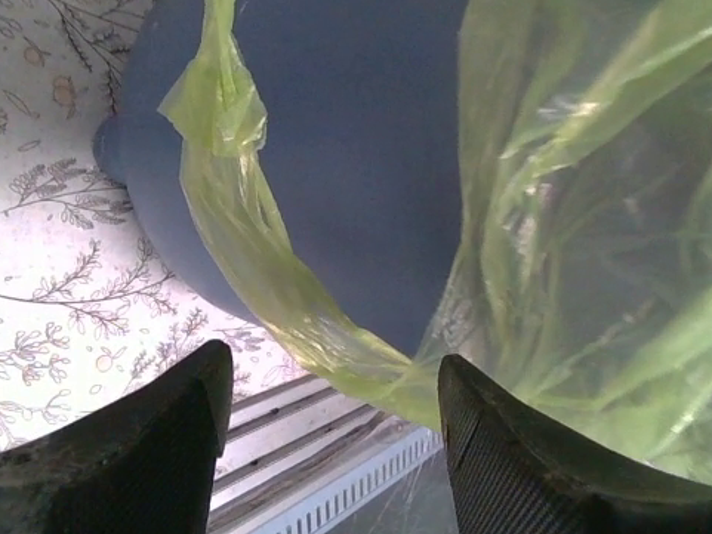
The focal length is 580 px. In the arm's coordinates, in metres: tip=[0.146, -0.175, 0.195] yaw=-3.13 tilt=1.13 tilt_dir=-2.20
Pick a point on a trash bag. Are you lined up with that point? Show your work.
Trash bag: at (631, 281)
Spot straight below the gripper: (14, 302)
Error right in the image ≈ 0.021 m
Error up in the image ≈ 0.024 m
Image right, in the arm's axes = (cos(yaw), sin(yaw)) = (cos(-3.13), sin(-3.13)) = (-1.000, -0.012)
Image up, in the arm's axes = (-sin(yaw), cos(yaw)) = (0.012, -1.000)
Move = error right × image right + error up × image up = 0.021 × (-1.000, -0.012) + 0.024 × (0.012, -1.000) = (-0.021, -0.024) m
New position = tip + move = (0.146, -0.175) + (-0.021, -0.024) = (0.125, -0.199) m
Length of the move = √((-0.021)² + (-0.024)²) = 0.032 m
Lined up (within 0.02 m)? 0.032 ≥ 0.02, so no
